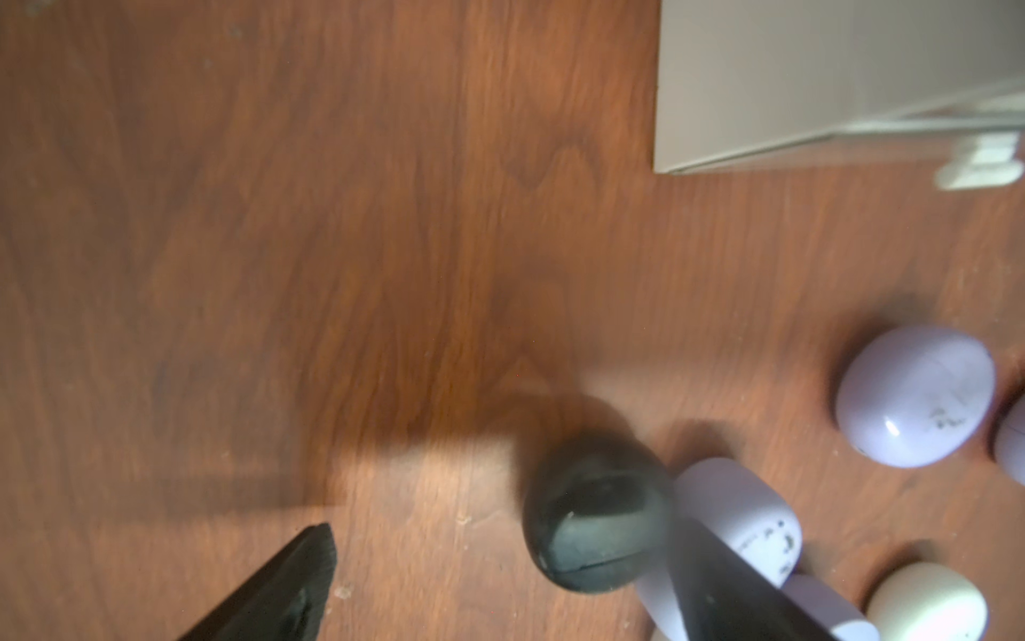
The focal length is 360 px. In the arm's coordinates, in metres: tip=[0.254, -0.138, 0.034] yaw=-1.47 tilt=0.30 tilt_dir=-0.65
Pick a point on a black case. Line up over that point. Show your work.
Black case: pixel (598, 517)
Where the gripper would land: (492, 475)
Error right in the picture ~ 0.025 m
Error up in the picture ~ 0.000 m
Picture right, in the arm's axes = (cos(yaw), sin(yaw)) = (cos(-1.47), sin(-1.47)) = (0.101, -0.995)
Picture up, in the arm's axes = (-sin(yaw), cos(yaw)) = (0.995, 0.101)
Move = error right * picture right + error up * picture up = 0.025 * (0.101, -0.995) + 0.000 * (0.995, 0.101) = (0.003, -0.025) m
Target = tip + move = (0.254, -0.138) + (0.003, -0.025) = (0.257, -0.163) m
Distance to move = sqrt(0.003**2 + (-0.025)**2) = 0.025 m
Already lined up (within 0.02 m)? 0.025 >= 0.02, so no
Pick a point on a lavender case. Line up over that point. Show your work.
Lavender case: pixel (743, 517)
Where the gripper would land: (492, 475)
Error right in the picture ~ 0.072 m
Error up in the picture ~ -0.007 m
Picture right, in the arm's axes = (cos(yaw), sin(yaw)) = (cos(-1.47), sin(-1.47)) = (0.101, -0.995)
Picture up, in the arm's axes = (-sin(yaw), cos(yaw)) = (0.995, 0.101)
Move = error right * picture right + error up * picture up = 0.072 * (0.101, -0.995) + (-0.007) * (0.995, 0.101) = (0.000, -0.072) m
Target = tip + move = (0.254, -0.138) + (0.000, -0.072) = (0.254, -0.210) m
Distance to move = sqrt(0.000**2 + (-0.072)**2) = 0.072 m
Already lined up (within 0.02 m)? 0.072 >= 0.02, so no
